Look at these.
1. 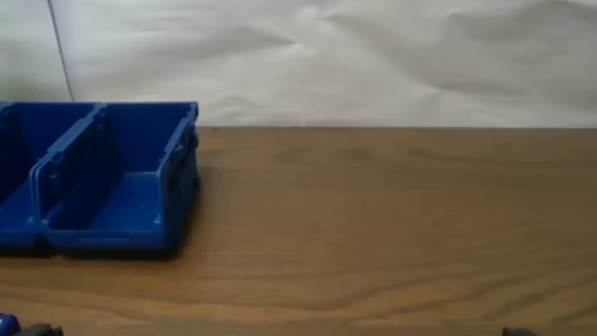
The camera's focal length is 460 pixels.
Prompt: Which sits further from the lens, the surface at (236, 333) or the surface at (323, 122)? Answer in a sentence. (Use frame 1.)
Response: I think the surface at (323, 122).

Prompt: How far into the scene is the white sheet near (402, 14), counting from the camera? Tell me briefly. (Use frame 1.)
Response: Somewhere near 24.6 in.

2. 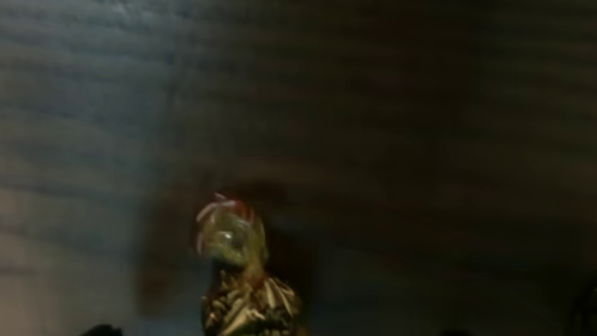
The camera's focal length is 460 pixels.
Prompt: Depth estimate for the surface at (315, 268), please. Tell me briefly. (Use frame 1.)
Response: 15.3 in, roughly.

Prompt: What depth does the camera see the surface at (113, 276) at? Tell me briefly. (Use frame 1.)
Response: Looks like 14.6 in.

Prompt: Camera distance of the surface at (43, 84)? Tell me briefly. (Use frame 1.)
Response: About 25.0 in from the camera.

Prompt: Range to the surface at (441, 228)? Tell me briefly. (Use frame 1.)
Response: Roughly 17.7 in from the viewpoint.

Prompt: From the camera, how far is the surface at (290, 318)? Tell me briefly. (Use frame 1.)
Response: Somewhere near 13.3 in.

